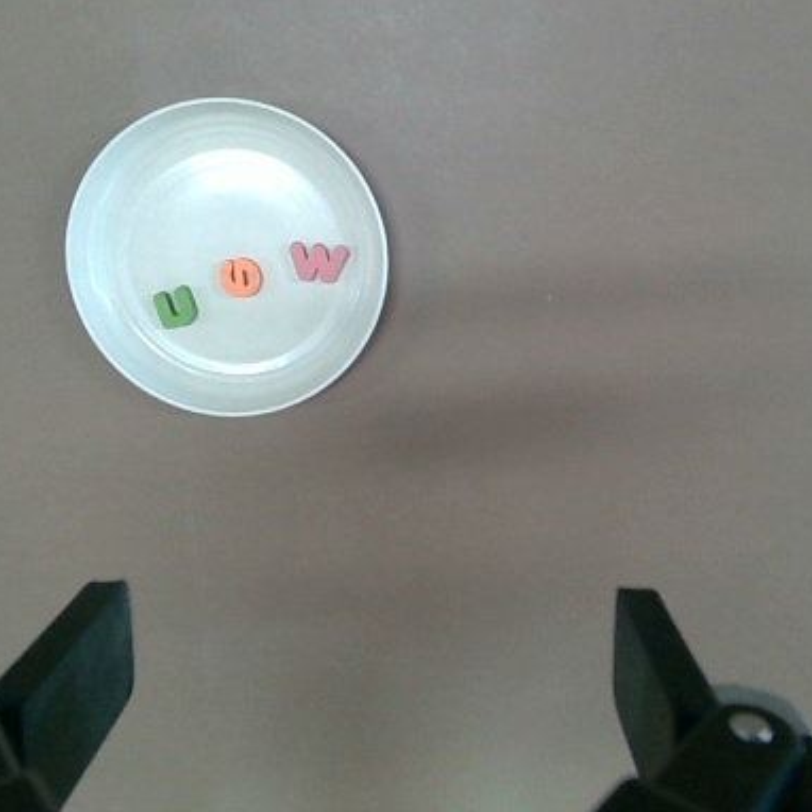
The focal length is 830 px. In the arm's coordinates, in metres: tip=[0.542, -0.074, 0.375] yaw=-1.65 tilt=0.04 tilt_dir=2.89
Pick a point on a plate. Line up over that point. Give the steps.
Plate: at (224, 228)
Going straight down, the gripper lands at: (416, 305)
Offset right in the picture ≈ -0.123 m
Offset up in the picture ≈ 0.052 m
Picture right, in the arm's axes = (cos(yaw), sin(yaw)) = (cos(-1.65), sin(-1.65)) = (-0.079, -0.997)
Picture up, in the arm's axes = (-sin(yaw), cos(yaw)) = (0.997, -0.079)
Move = offset right * picture right + offset up * picture up = -0.123 * (-0.079, -0.997) + 0.052 * (0.997, -0.079) = (0.062, 0.119) m
Target = tip + move = (0.542, -0.074) + (0.062, 0.119) = (0.604, 0.045) m
Length of the move = sqrt(0.062^2 + 0.119^2) = 0.134 m
Lined up already (within 0.02 m)? 0.134 >= 0.02, so no
